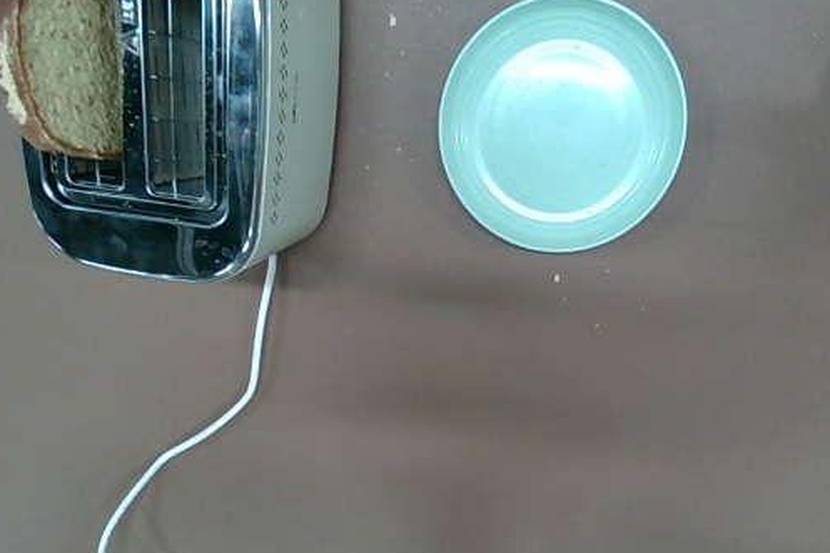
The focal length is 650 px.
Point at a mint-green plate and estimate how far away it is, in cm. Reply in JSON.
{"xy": [563, 116], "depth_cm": 53.2}
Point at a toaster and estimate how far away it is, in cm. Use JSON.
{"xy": [288, 101], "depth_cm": 41.8}
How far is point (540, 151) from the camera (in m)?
0.54
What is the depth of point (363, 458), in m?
0.66
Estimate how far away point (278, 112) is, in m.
0.41
